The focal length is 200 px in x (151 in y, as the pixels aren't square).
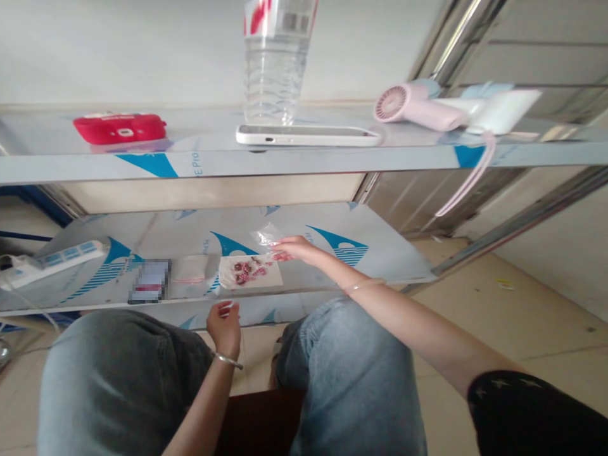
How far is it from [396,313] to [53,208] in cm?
106.2

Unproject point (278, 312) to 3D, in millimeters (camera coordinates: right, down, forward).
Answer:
(-114, 486, 866)

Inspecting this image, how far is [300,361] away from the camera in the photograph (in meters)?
0.366

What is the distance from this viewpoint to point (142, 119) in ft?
0.612

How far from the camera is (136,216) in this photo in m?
0.671

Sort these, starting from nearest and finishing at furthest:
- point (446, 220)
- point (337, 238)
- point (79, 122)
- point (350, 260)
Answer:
point (79, 122) < point (350, 260) < point (337, 238) < point (446, 220)

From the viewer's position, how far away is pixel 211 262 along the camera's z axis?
1.801 feet

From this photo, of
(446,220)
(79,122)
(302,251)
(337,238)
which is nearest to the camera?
(79,122)

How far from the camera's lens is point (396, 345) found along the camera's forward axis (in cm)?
28.1

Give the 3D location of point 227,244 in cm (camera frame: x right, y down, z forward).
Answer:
(-25.1, 7.4, 62.6)

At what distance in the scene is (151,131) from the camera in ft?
0.648

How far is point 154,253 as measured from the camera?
541mm

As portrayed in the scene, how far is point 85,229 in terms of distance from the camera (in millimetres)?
567

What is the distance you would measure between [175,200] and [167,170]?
2.119 feet

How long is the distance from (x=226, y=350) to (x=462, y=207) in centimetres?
158.7

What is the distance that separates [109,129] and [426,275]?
0.758 metres

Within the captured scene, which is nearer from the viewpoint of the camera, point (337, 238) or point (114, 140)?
point (114, 140)

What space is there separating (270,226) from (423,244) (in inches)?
59.21

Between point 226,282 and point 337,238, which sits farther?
point 337,238

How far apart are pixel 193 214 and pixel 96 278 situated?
415 millimetres

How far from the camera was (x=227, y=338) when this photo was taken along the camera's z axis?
307mm

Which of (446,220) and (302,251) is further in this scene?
(446,220)

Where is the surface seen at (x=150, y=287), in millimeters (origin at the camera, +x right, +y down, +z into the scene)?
(-397, 208, 450)
